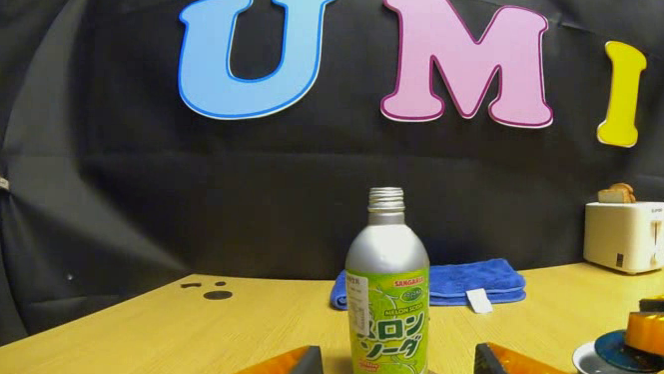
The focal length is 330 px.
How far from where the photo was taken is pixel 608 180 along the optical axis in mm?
506

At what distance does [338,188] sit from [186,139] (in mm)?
336

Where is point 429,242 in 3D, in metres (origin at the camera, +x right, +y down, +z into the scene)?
(0.177, 0.115, 0.555)

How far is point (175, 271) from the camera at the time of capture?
61.9cm

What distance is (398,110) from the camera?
535 millimetres

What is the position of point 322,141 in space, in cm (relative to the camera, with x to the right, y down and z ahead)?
(-1.9, -9.1, 56.1)

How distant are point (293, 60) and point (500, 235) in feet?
1.780

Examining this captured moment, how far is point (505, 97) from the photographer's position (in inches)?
20.12

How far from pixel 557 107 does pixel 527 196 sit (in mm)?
226

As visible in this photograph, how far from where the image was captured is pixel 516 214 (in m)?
0.535

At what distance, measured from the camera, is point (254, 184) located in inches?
23.14

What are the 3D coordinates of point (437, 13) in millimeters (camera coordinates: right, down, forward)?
(191, -402, 531)

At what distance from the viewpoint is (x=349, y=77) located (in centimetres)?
54.7

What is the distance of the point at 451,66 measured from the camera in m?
0.525

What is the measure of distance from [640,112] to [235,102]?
904mm

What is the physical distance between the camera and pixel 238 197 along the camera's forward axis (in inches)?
23.18

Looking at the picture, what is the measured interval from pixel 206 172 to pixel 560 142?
71.2cm

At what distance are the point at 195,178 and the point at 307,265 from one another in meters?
0.293
